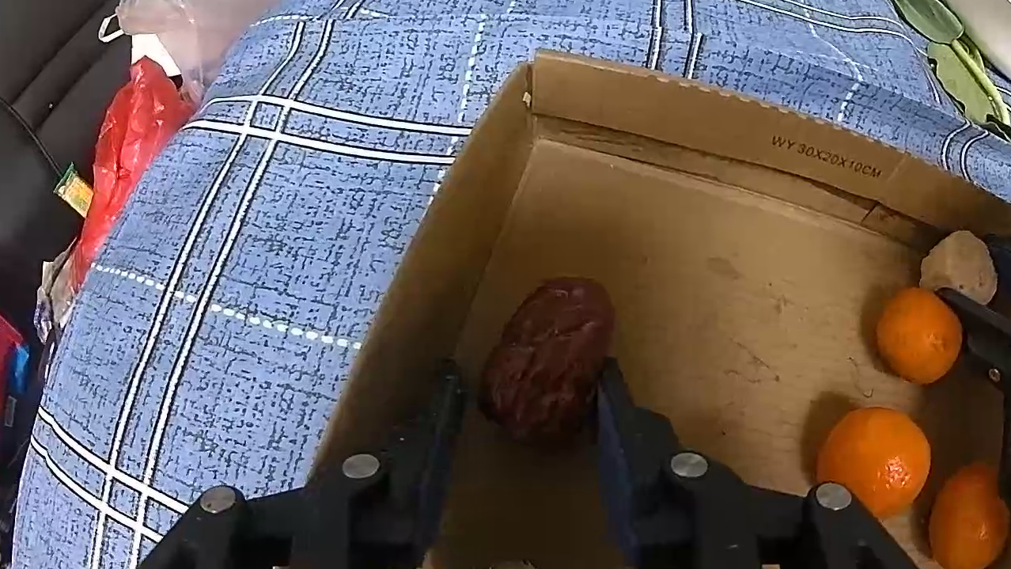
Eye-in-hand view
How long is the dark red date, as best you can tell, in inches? Approximately 1.7 inches
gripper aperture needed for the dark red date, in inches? Approximately 1.0 inches
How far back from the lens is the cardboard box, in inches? Approximately 6.1 inches
